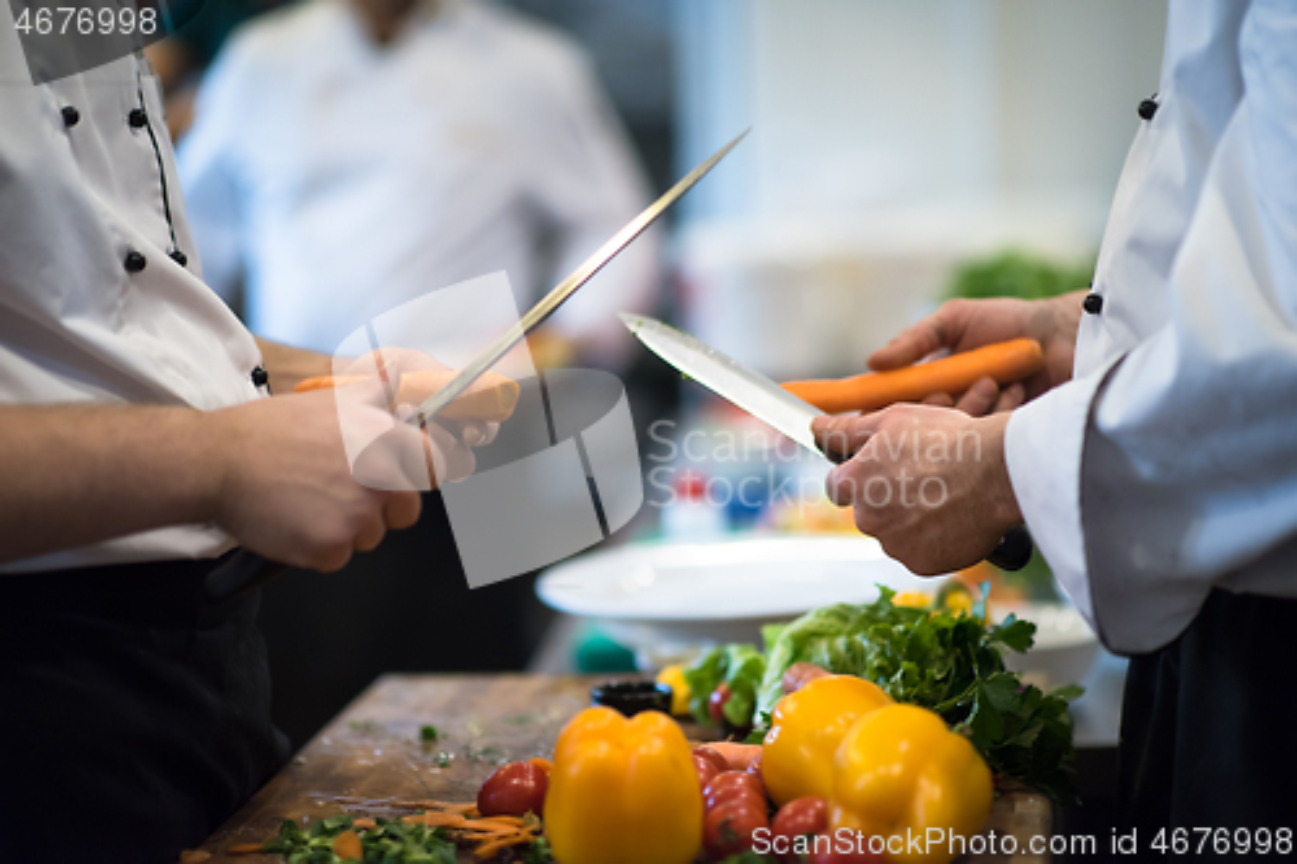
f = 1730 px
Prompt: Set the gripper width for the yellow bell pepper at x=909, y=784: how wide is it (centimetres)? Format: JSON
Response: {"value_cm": 7.5}

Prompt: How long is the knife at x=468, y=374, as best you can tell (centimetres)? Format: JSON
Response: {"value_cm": 35.1}

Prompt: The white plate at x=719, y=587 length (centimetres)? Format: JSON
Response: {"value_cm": 29.5}

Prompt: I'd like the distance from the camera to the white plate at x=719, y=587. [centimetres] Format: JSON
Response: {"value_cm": 133.9}

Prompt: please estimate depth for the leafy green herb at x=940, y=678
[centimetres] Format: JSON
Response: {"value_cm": 95.4}

